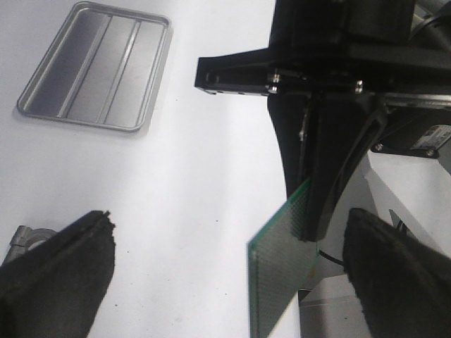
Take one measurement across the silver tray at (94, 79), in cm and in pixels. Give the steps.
Physical size ~ 14.8 cm
Opposite edges: (44, 56), (158, 78)
Apparent size = sqrt((158 - 44)**2 + (78 - 56)**2) = 116 px
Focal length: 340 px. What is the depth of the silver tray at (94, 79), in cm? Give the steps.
Distance from the camera = focal length * physical size / apparent size = 340 * 14.8 / 116 = 43.4 cm
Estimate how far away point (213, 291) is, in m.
0.325
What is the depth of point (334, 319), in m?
0.712
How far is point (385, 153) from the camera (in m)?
0.458
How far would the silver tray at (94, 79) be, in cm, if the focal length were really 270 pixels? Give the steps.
Distance from the camera = focal length * physical size / apparent size = 270 * 14.8 / 116 = 34.4 cm
